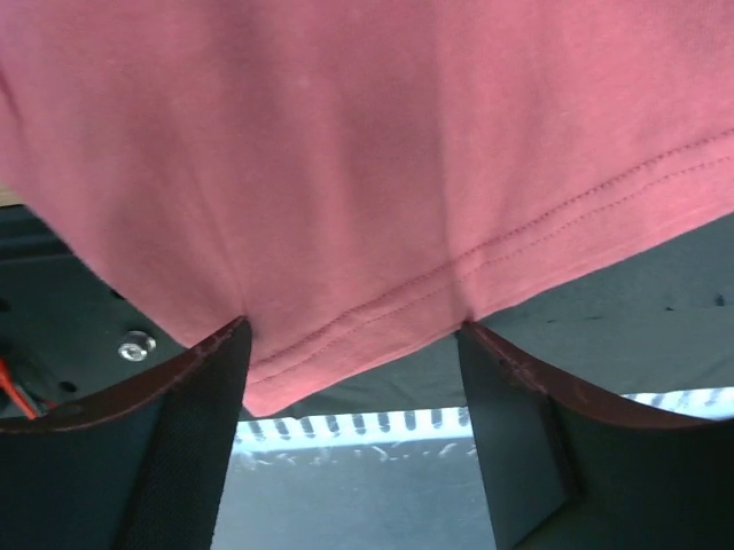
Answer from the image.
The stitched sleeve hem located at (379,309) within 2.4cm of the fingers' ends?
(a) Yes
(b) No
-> a
